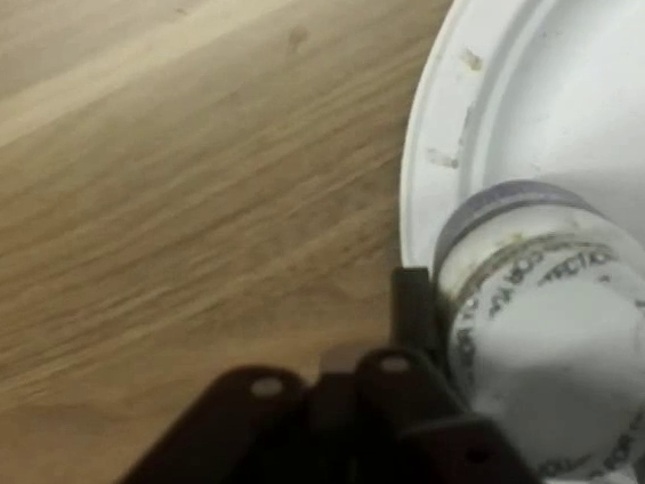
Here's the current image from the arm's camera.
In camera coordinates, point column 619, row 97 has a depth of 214 millimetres.
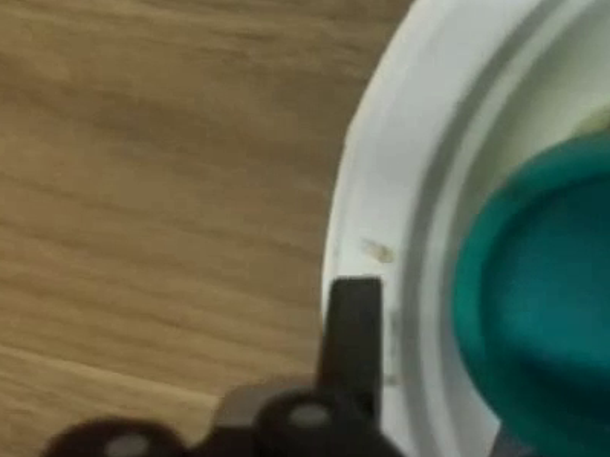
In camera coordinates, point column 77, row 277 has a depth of 252 millimetres.
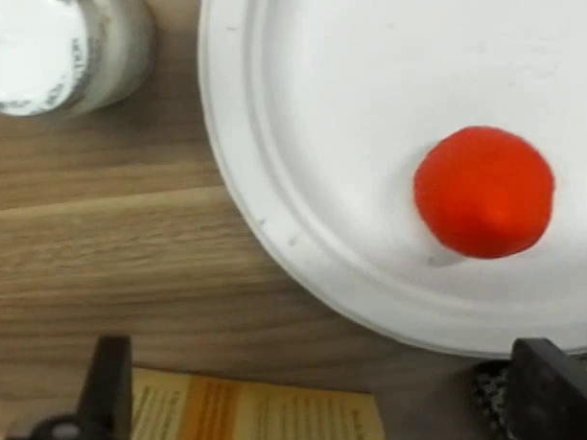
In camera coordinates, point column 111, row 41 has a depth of 197 millimetres.
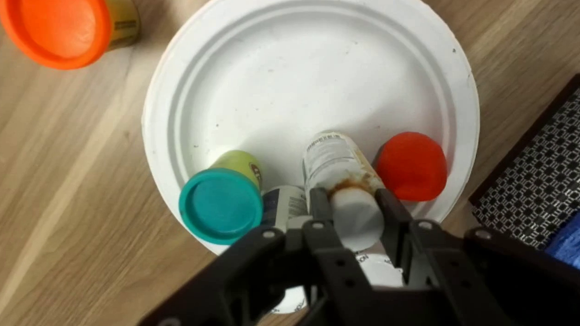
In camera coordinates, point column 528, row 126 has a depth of 231 millimetres.
